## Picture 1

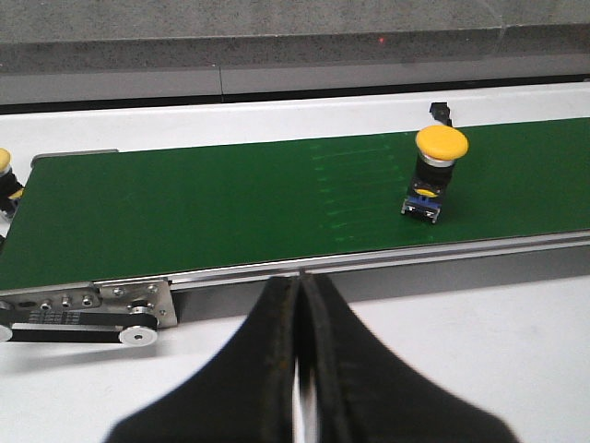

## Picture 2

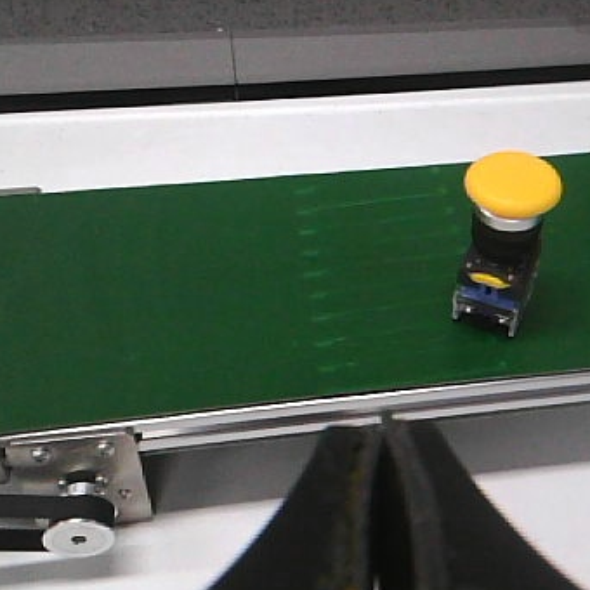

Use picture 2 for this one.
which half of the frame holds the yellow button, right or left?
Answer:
right
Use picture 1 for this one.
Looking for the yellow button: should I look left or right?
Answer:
right
